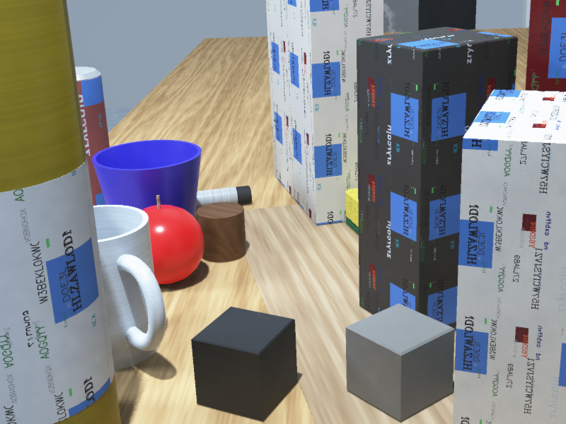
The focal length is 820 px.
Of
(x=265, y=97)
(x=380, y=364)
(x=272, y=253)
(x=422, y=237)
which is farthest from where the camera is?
(x=265, y=97)

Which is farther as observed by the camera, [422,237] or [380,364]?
[422,237]

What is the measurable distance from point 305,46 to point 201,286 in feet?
0.72

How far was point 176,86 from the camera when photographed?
132.9 cm

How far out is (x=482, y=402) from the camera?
38.4 cm

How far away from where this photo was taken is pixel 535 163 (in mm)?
338

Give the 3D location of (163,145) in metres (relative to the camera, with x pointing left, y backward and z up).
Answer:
(0.105, -0.720, 0.059)

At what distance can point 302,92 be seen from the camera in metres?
0.71

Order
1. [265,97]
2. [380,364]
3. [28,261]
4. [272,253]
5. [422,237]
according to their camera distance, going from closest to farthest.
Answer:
1. [28,261]
2. [380,364]
3. [422,237]
4. [272,253]
5. [265,97]

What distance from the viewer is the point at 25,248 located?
0.35 metres

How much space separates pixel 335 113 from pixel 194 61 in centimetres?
91.3

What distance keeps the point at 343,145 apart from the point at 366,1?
0.12 m

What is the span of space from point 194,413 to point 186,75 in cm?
102.4

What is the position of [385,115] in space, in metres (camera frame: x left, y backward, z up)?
(-0.062, -0.496, 0.058)

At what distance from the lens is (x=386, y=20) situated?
88.29 inches

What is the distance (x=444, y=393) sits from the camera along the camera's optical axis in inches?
18.04

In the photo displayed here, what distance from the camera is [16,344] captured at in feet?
1.19

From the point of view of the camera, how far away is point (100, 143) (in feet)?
2.42

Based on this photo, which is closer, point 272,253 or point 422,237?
point 422,237

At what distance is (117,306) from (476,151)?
9.67 inches

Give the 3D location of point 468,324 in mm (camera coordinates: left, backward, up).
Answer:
(-84, -373, -51)

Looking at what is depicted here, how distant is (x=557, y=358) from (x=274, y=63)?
495 millimetres

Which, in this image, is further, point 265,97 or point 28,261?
point 265,97
